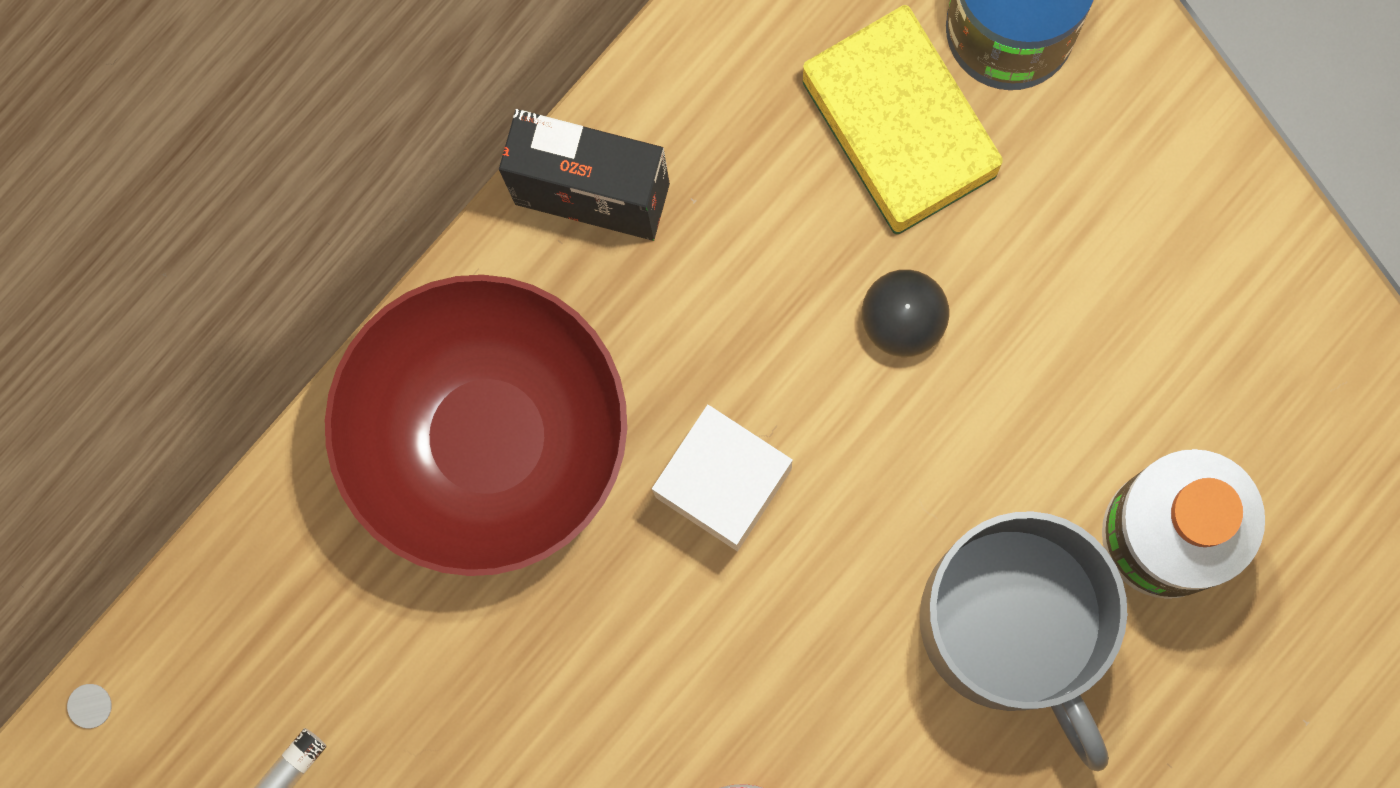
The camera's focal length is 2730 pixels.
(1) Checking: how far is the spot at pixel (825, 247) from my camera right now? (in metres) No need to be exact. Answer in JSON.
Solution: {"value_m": 1.4}
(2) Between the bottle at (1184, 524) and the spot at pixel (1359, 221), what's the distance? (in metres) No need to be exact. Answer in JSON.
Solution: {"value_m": 0.2}
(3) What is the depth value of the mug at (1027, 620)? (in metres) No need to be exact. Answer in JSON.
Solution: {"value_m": 1.3}
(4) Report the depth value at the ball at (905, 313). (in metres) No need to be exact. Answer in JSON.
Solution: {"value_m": 1.3}
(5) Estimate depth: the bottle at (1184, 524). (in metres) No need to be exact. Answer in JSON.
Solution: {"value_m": 1.2}
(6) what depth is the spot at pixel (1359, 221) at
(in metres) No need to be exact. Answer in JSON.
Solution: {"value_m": 1.3}
